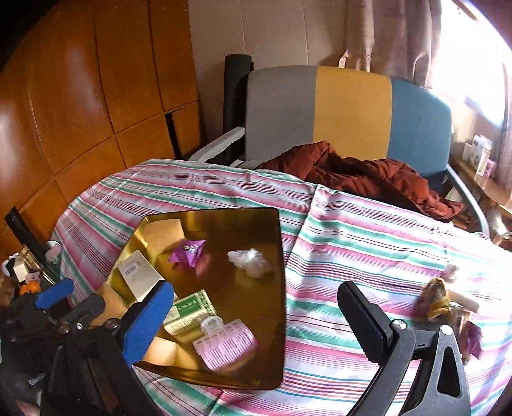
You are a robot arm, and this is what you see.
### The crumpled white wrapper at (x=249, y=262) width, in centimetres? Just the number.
3.7

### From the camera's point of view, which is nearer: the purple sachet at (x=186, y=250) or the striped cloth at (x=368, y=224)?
purple sachet

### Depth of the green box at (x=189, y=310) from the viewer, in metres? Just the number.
0.225

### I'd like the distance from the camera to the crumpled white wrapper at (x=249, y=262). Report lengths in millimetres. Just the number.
283

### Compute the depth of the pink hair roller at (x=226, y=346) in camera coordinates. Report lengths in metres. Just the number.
0.183

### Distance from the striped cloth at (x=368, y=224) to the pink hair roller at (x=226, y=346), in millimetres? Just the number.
349

